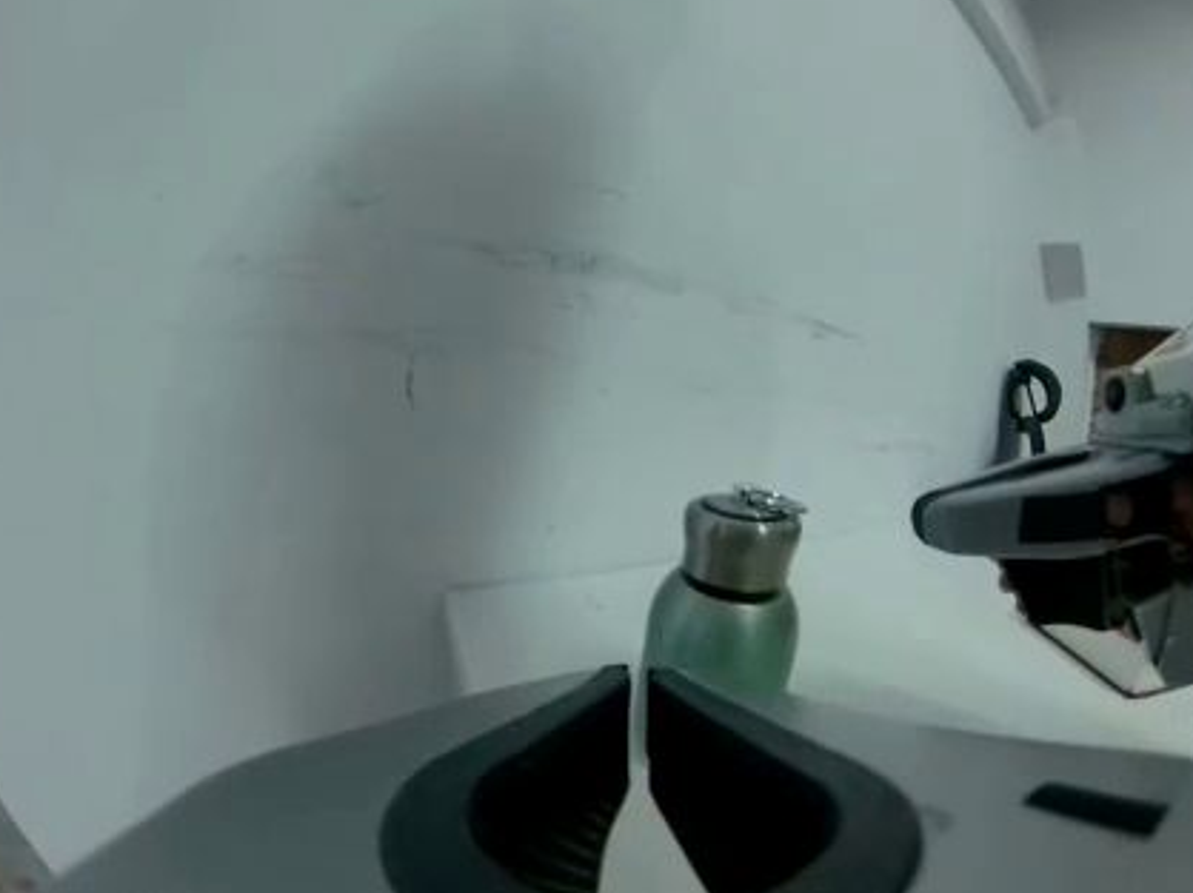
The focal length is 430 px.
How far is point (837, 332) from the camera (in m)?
0.54
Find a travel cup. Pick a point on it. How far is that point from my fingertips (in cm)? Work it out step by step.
Where the fingertips would meet: at (669, 655), depth ≈ 11.0 cm
Travel cup: at (717, 646), depth ≈ 17.2 cm
Forward = object depth − fingertip depth = 17.2 − 11.0 = 6.2 cm
Right of the fingertips ≈ 2.5 cm
Down from the fingertips ≈ 2.6 cm
Distance = √(forward² + right² + down²) = √(6.2² + 2.5² + 2.6²) = 7.2 cm
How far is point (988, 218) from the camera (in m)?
0.80
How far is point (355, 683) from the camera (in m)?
0.31
